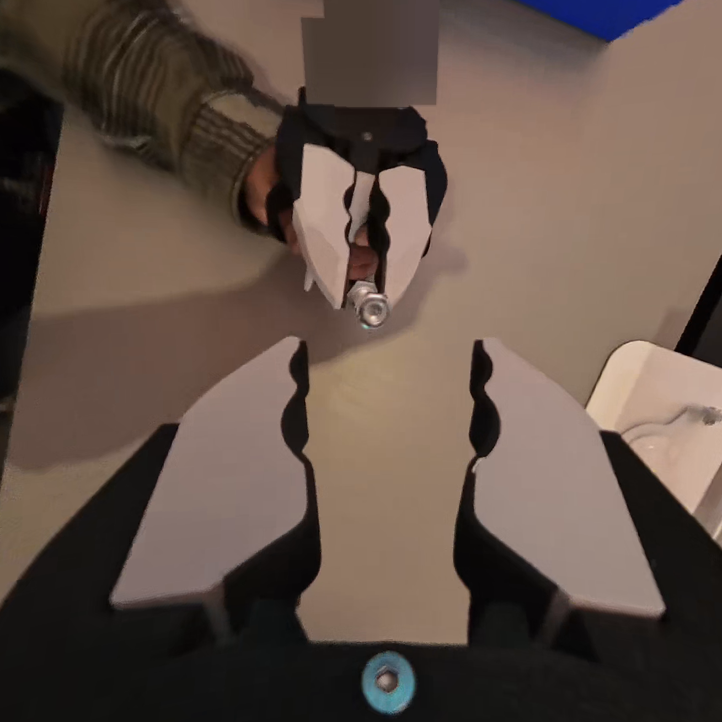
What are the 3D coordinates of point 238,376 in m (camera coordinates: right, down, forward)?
(-0.028, 0.004, 0.109)

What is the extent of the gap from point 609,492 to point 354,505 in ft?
1.33

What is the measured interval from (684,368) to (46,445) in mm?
621

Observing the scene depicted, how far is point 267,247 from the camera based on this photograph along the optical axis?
400mm

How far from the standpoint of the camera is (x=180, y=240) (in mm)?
399

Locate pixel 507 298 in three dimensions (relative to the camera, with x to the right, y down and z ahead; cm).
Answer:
(14.1, -5.8, 41.0)

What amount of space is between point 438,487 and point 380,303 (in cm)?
32.5

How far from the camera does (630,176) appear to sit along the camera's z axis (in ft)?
1.27

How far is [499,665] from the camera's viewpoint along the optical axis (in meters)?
0.05

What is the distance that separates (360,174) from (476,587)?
238mm

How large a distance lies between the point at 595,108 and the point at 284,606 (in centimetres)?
45.5

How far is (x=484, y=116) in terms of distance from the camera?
0.38 meters

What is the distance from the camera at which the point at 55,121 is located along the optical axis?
1.543 feet

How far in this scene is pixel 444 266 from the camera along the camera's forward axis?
0.40 metres

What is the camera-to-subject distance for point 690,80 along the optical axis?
369mm

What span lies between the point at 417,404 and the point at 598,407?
184mm

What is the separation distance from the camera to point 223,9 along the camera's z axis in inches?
14.26

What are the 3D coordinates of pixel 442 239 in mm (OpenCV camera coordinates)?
(77, -109, 399)
